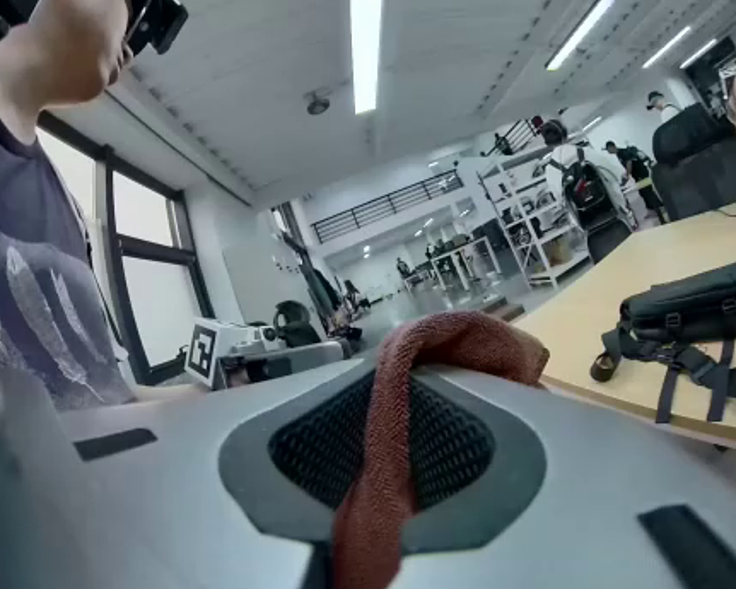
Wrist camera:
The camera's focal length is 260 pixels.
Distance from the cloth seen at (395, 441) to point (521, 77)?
13.4 feet

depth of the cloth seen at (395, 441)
0.3 feet

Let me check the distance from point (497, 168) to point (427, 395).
12.9 feet

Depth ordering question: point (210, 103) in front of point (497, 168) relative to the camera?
Yep

